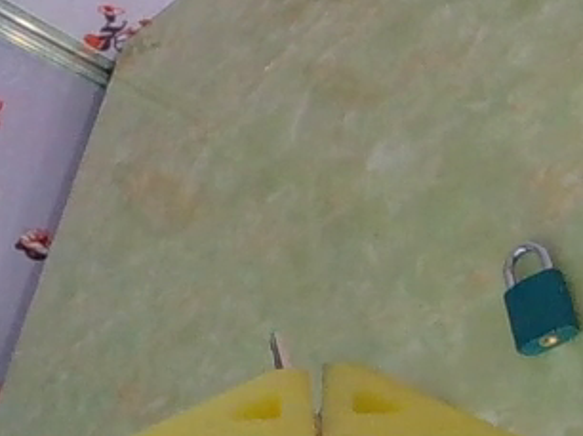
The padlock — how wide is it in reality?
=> 1 in
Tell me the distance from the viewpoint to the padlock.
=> 11 in
